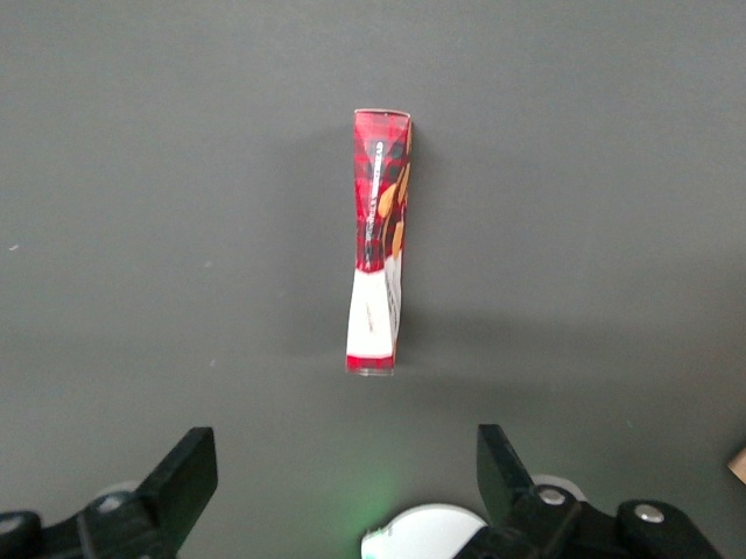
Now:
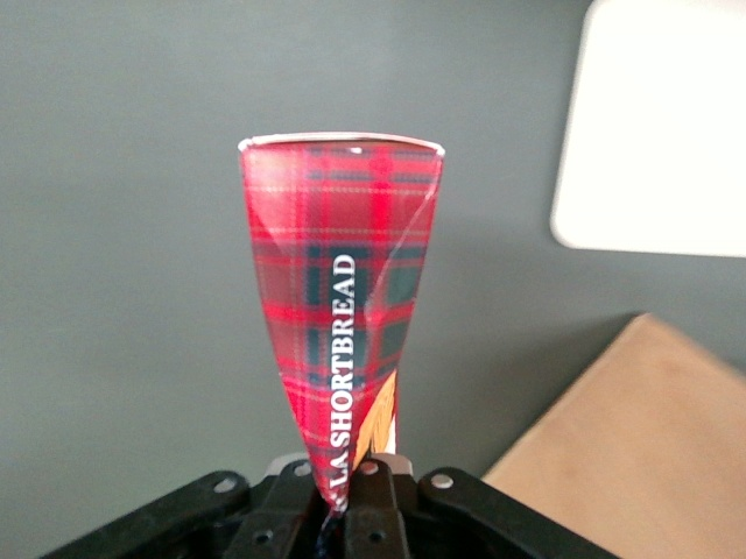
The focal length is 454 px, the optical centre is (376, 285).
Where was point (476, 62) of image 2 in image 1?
out of view
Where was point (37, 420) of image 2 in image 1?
[181, 384]
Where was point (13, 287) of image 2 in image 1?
[167, 206]
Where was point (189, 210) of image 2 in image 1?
[397, 87]
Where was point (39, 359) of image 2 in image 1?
[189, 302]
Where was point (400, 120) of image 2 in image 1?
out of view
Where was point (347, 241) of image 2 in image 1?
moved
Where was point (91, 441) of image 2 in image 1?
[244, 410]
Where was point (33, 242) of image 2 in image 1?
[196, 145]
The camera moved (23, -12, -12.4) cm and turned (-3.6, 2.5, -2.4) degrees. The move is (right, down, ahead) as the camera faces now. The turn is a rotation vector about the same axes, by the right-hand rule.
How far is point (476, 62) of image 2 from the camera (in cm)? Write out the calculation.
Match in image 1: out of view, so can't triangulate
Depth: about 46.9 cm
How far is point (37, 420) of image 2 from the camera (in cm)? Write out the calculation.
Match in image 1: (181, 384)
Lens distortion: small
Corrected for the turn = (181, 384) rotated by (3.6, -2.5, 2.4) degrees = (156, 347)
Disparity in x = 156 - 37 = 119 px
Pixels from centre = 156 - 376 = -220 px
Depth = (focal length * move right - pixels from centre * move ahead) / disparity = (454 * 23 - (-220) * (-12.4)) / 119 = (10442 - 2728) / 119 = 7714 / 119 = 64.8 cm
